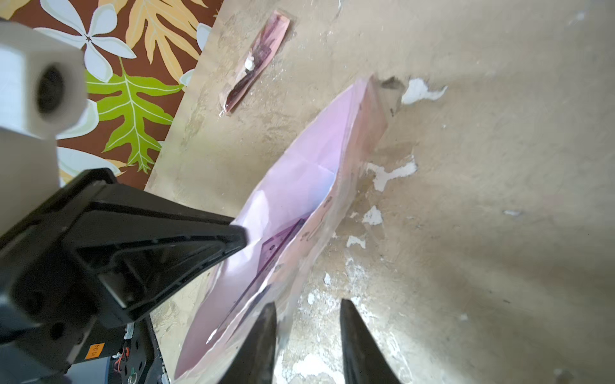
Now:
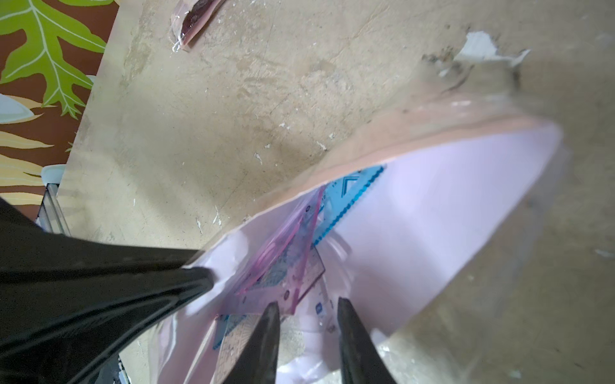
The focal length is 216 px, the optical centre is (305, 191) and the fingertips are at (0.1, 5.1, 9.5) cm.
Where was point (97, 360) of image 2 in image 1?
[172, 285]
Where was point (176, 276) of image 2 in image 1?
[227, 227]
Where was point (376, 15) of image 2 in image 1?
[352, 77]
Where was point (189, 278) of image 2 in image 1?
[233, 231]
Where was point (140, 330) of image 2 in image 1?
[199, 270]
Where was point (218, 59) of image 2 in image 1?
[250, 118]
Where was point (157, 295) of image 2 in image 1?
[215, 238]
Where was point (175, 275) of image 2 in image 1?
[226, 227]
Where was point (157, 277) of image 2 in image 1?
[216, 226]
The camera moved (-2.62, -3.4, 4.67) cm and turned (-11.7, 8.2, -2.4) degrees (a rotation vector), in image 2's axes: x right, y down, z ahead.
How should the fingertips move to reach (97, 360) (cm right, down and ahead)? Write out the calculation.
Same point in image 1: (172, 285)
Lens distortion: small
With the camera's turn undone = (172, 285) rotated by (11.7, -8.2, 2.4) degrees = (133, 237)
Disparity in y = 237 - 360 = -123 px
Pixels from centre = 237 - 191 = 46 px
Depth = (focal length * move down - pixels from centre * move ahead) / disparity = (216 * (-3.4) - 46 * 4.67) / (-123) = (-734.4 - 214.82) / (-123) = -949.22 / (-123) = 7.7 cm
Right of the camera ≈ -7.5 cm
Down from the camera ≈ 5.7 cm
Offset = (right, down, depth) - fingertips = (-7.5, 5.7, 7.7) - (0.1, 5.1, 9.5) = (-7.6, 0.6, -1.8) cm
If I closed now, would that point be between the fingertips? no
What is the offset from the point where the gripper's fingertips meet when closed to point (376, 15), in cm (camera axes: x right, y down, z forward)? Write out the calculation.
Same point in image 1: (352, 77)
Lens distortion: small
With the camera's turn undone = (352, 77) rotated by (11.7, -8.2, 2.4) degrees = (331, 18)
Disparity in x = 331 - 376 = -45 px
Pixels from centre = 331 - 305 = 26 px
Depth = (focal length * move right - pixels from centre * move ahead) / disparity = (216 * (-2.62) - 26 * 4.67) / (-45) = (-565.92 - 121.42) / (-45) = -687.34 / (-45) = 15.3 cm
Right of the camera ≈ 5.0 cm
Down from the camera ≈ -11.7 cm
Offset = (right, down, depth) - fingertips = (5.0, -11.7, 15.3) - (0.1, 5.1, 9.5) = (4.9, -16.8, 5.8) cm
If I closed now, would that point be between the fingertips? no
